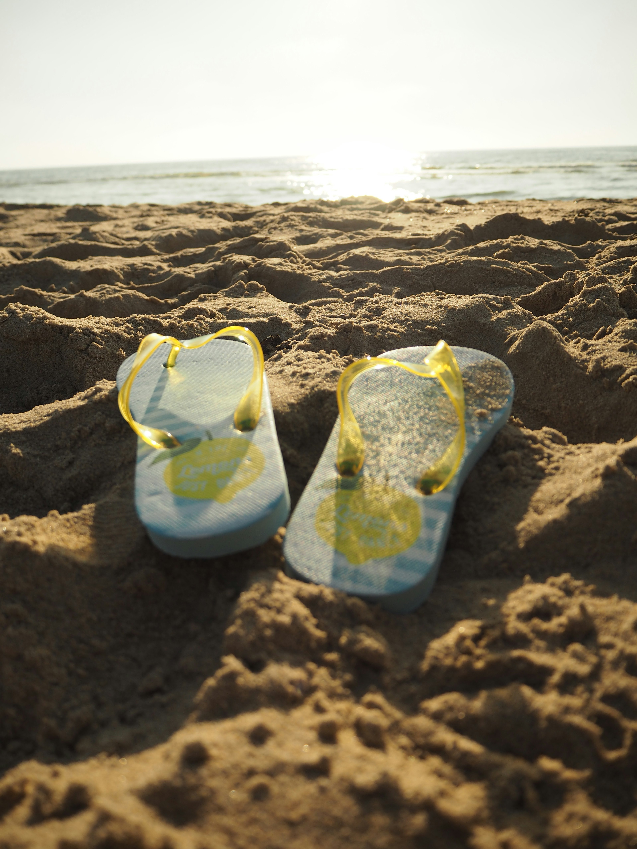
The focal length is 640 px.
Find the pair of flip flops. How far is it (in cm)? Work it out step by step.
Position in the image: (352, 479)
Edge pixels: (138, 445), (471, 469)
Apparent span = √((471 − 138)² + (469 − 445)²) = 334 px
True span ≈ 19.3 cm
Depth = focal length × true span ÷ apparent span = 640 × 19.3 ÷ 334 = 37.0 cm
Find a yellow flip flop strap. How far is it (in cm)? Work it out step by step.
Position in the image: (426, 368)
Edge pixels: (338, 448), (462, 387)
Apparent span = √((462 − 338)² + (448 − 387)²) = 138 px
True span ≈ 8.2 cm
Depth = focal length × true span ÷ apparent span = 640 × 8.2 ÷ 138 = 38.0 cm
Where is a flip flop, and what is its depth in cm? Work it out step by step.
Position in the image: (396, 471)
Edge pixels: (337, 588), (459, 349)
Apparent span = √((459 − 337)² + (588 − 349)²) = 268 px
True span ≈ 15.3 cm
Depth = focal length × true span ÷ apparent span = 640 × 15.3 ÷ 268 = 36.5 cm
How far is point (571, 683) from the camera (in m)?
0.264
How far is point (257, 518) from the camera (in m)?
0.321
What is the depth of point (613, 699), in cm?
25.9
